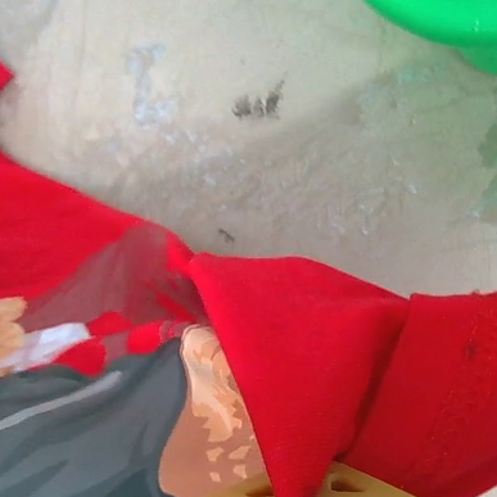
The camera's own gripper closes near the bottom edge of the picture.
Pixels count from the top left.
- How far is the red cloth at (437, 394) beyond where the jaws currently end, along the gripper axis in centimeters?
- about 1.7 centimeters
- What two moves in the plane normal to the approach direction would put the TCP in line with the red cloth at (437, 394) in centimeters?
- 2.7 centimeters right, 0.9 centimeters up
